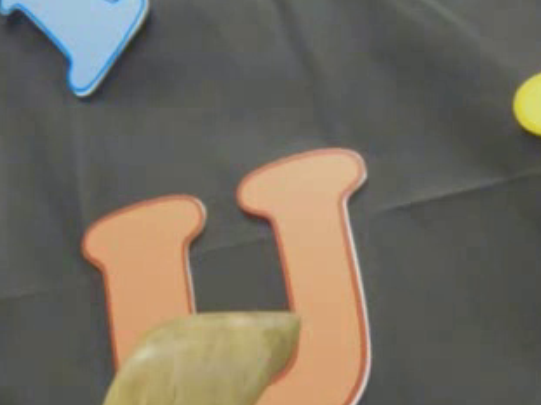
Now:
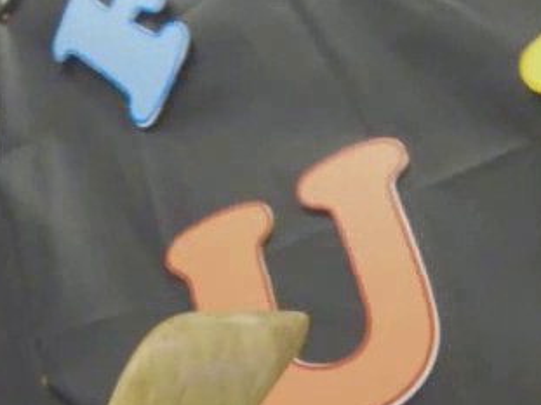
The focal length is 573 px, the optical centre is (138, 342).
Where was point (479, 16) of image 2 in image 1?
[478, 35]
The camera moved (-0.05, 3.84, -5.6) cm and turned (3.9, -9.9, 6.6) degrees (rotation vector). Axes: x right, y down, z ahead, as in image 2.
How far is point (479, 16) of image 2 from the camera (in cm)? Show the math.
Match in image 1: (478, 35)
Lens distortion: too large to triangulate
Estimated depth ~ 43.0 cm
